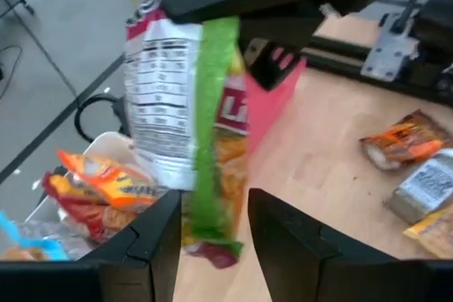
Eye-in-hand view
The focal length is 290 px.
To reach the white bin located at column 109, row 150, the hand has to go left.
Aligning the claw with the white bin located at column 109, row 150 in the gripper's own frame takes 0.13 m left and 0.10 m down.
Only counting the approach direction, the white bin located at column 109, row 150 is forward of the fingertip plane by 0.32 m.
